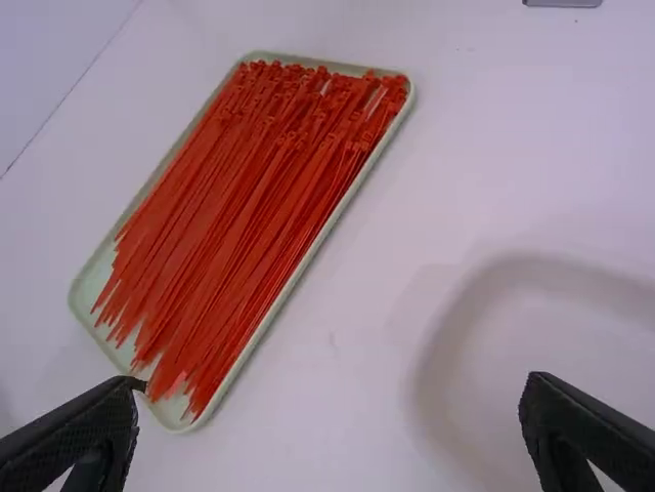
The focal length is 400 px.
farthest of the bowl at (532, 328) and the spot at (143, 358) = The spot at (143, 358)
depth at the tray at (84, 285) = 45.6 cm
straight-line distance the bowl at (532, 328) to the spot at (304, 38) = 41.8 cm
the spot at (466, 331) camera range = 25.4 cm
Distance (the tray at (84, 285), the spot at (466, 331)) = 41.9 cm
